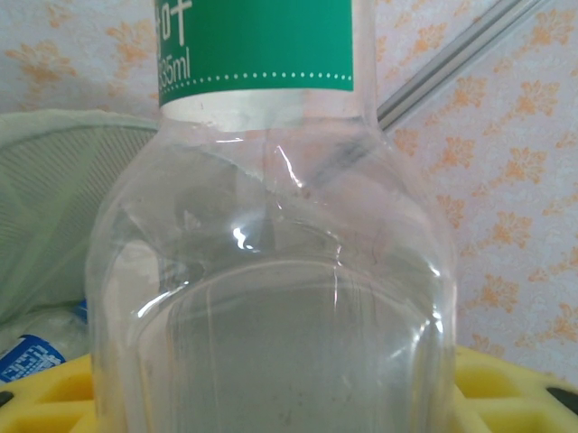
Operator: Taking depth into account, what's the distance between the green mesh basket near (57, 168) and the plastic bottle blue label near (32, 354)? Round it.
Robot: distance from the green mesh basket near (57, 168) to the plastic bottle blue label near (32, 354) is roughly 8 inches
